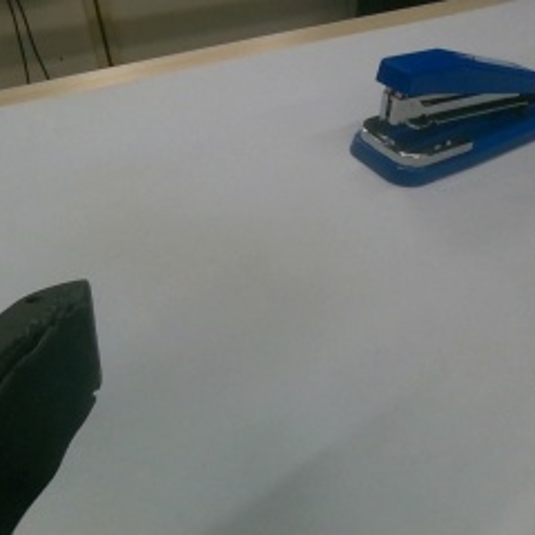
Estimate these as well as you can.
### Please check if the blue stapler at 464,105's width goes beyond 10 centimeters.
no

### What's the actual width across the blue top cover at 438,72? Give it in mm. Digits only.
21

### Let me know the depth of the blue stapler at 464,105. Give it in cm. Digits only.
28

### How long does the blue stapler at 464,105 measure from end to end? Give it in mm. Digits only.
113

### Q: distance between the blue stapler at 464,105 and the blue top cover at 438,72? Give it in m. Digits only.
0.04

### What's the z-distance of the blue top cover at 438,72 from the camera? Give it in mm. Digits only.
248

